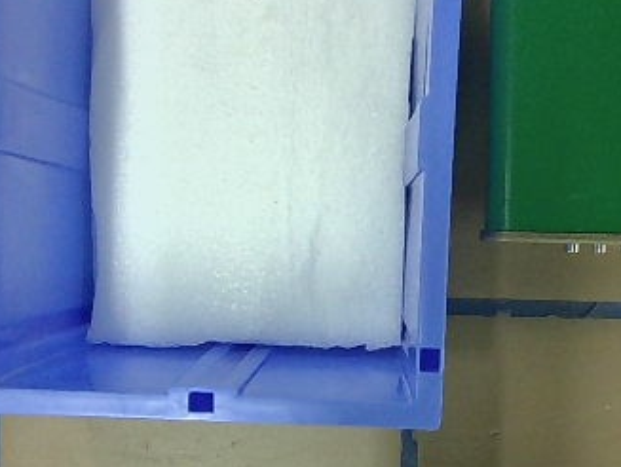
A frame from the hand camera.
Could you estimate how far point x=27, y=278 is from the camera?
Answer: 17.0 inches
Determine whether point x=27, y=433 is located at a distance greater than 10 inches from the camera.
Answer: yep
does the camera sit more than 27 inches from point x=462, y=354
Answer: nope
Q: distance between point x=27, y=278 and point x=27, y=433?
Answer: 5.6 inches
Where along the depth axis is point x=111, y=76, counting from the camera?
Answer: 19.4 inches
